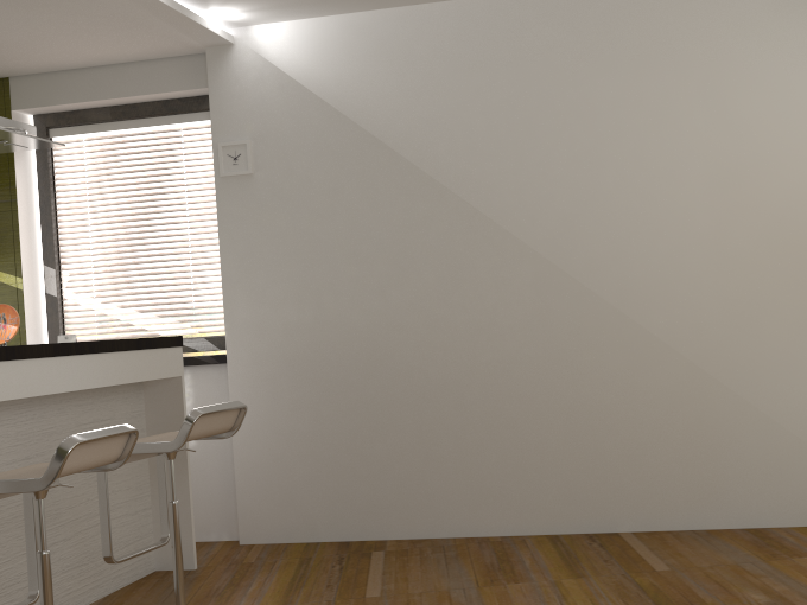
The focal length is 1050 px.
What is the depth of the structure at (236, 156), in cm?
559.5
